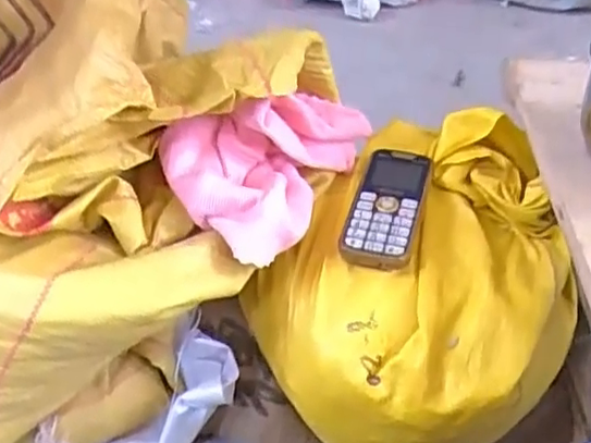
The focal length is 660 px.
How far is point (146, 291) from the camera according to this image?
48.5cm

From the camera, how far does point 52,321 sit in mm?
474

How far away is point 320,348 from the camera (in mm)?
508

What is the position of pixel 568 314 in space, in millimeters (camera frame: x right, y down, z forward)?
(229, 78, 534)

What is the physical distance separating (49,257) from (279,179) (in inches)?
6.82

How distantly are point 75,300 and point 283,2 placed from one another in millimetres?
1412

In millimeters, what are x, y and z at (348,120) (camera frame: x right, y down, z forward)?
(49, -92, 601)

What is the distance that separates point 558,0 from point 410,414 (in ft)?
6.117

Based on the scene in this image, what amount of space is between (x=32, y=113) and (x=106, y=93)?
4.7 cm

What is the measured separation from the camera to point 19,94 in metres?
0.485

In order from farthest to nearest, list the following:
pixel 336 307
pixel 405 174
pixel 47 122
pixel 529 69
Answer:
pixel 529 69, pixel 405 174, pixel 336 307, pixel 47 122

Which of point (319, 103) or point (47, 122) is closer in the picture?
point (47, 122)

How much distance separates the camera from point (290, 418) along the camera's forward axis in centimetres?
57.2

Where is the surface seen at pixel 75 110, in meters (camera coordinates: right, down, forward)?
(-0.139, -0.071, 0.452)

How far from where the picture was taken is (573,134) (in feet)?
1.789

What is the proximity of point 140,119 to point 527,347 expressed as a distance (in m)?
0.328

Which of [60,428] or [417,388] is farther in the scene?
[60,428]

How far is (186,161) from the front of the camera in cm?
54.4

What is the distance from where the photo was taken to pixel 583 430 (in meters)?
0.525

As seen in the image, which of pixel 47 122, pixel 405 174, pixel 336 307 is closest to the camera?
pixel 47 122

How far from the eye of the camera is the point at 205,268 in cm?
50.4

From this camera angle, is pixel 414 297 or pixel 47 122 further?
pixel 414 297

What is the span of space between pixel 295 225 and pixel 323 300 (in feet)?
0.206
